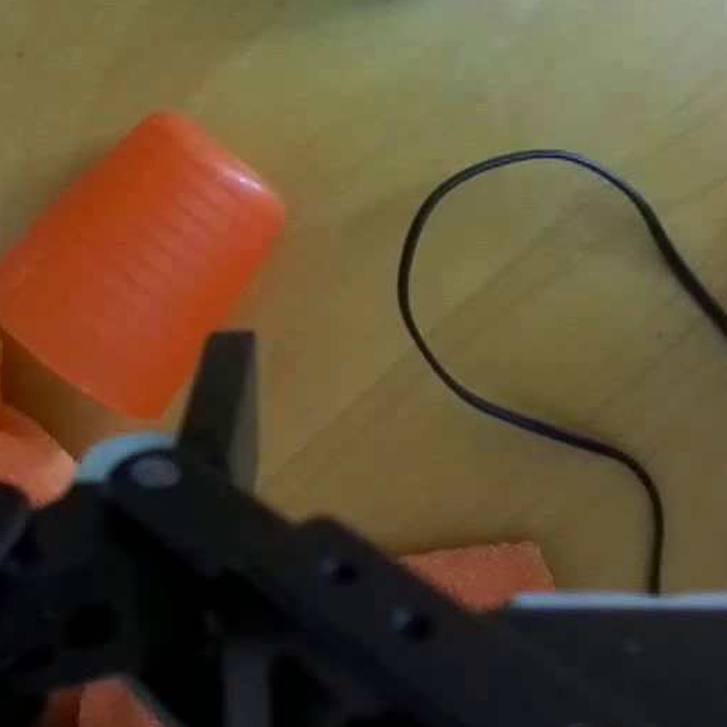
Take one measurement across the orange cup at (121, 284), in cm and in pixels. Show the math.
Real span ≈ 8.7 cm
Opposite edges: (51, 372), (229, 150)
Span in pixels = √((229 - 51)² + (372 - 150)²) = 285 px
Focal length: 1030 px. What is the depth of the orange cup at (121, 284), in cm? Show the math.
Distance = focal length × real span / span in pixels = 1030 × 8.7 / 285 = 31.4 cm
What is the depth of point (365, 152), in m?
0.38
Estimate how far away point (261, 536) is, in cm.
9.7
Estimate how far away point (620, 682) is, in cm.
8.5
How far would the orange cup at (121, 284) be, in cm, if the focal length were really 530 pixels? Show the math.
Distance = focal length × real span / span in pixels = 530 × 8.7 / 285 = 16.2 cm
